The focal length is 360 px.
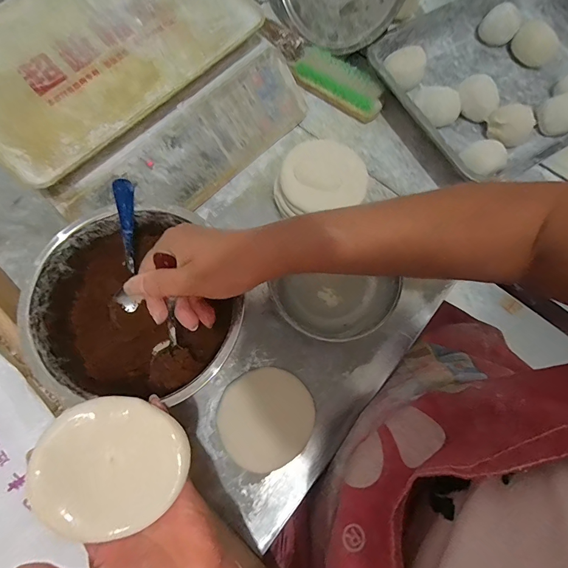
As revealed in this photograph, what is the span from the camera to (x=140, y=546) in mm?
256

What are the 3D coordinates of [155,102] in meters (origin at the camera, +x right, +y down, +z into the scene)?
(-0.138, -0.195, 0.389)

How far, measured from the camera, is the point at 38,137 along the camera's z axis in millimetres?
386

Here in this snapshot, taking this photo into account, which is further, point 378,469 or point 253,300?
point 253,300

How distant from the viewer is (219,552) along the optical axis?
26.7 centimetres

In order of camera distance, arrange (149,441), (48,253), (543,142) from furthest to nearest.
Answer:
(543,142) > (48,253) > (149,441)

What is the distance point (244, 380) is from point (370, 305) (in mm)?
167

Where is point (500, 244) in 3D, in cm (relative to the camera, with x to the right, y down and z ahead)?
(15.0, -2.7, 25.2)

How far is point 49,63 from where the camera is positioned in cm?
41.0

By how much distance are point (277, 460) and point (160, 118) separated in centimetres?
40.4

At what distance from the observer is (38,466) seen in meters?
0.261

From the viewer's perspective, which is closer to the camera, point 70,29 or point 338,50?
point 70,29

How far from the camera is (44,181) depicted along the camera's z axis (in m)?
0.377

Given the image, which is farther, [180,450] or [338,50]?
[338,50]

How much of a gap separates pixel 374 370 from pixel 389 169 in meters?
0.269

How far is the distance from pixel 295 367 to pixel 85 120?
14.18 inches

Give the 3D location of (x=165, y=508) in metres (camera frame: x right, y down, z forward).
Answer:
(-0.090, 0.171, 0.275)

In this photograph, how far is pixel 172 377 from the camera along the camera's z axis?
1.148ft

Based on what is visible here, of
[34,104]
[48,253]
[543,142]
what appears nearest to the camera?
[48,253]

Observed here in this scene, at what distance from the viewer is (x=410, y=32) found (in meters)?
0.512

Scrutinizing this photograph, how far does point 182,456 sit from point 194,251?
0.161m

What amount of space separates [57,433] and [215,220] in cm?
29.1

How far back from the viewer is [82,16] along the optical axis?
421 mm
